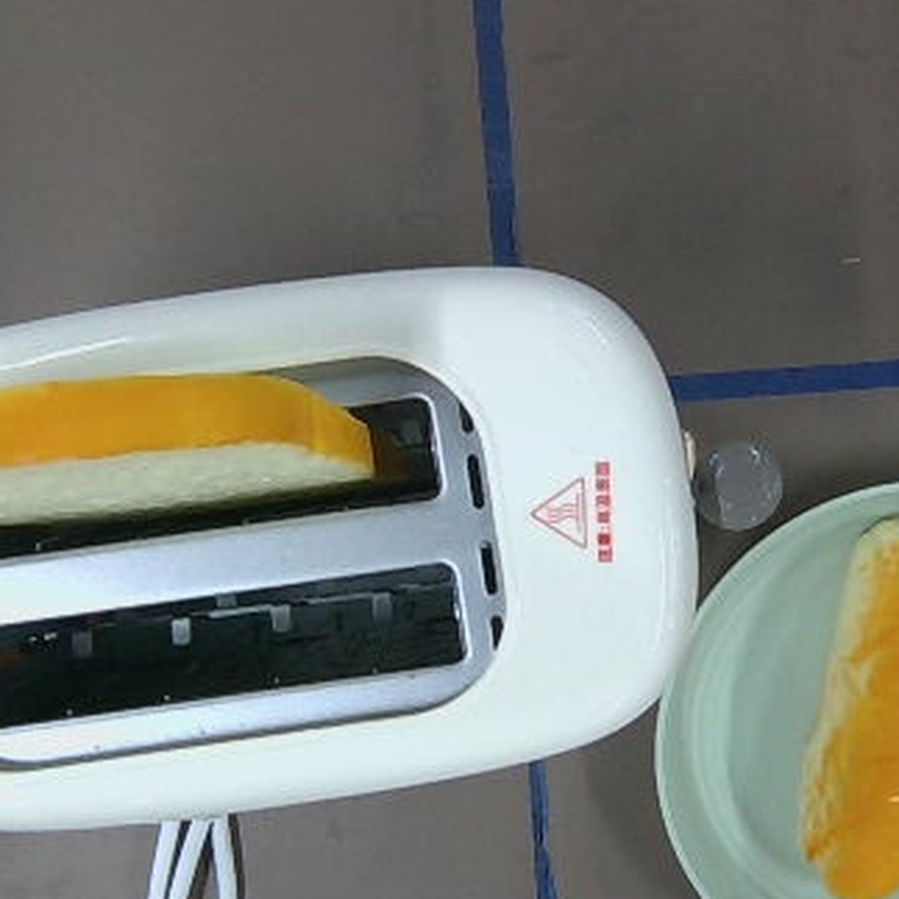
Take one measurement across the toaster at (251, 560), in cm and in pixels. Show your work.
Real size ≈ 13.1 cm
Endpoints: (213, 292), (286, 802)
Size in pixels = √((286 − 213)² + (802 − 292)²) = 515 px
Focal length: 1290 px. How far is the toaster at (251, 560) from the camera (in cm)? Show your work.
Depth = focal length × real size / size in pixels = 1290 × 13.1 / 515 = 32.8 cm
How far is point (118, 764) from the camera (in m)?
0.326
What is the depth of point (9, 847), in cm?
50.5
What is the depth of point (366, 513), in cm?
32.5
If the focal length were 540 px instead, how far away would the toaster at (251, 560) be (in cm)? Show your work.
Depth = focal length × real size / size in pixels = 540 × 13.1 / 515 = 13.7 cm
